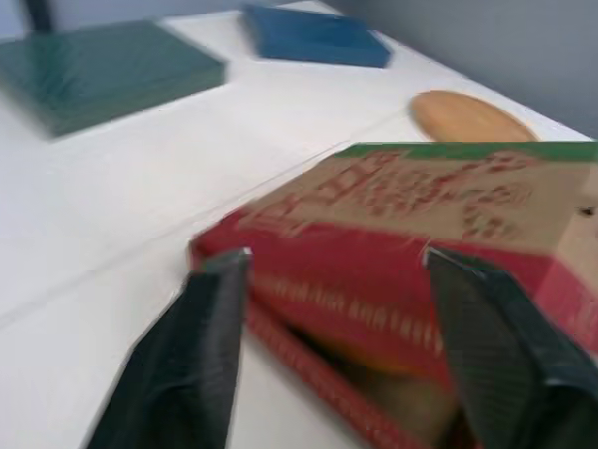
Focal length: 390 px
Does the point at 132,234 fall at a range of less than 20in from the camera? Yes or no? yes
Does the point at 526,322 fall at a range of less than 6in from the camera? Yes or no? yes
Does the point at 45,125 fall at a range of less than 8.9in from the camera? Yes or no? no
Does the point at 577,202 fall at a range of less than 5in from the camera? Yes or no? no
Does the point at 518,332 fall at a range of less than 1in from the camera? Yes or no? no
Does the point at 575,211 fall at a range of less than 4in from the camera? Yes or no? no
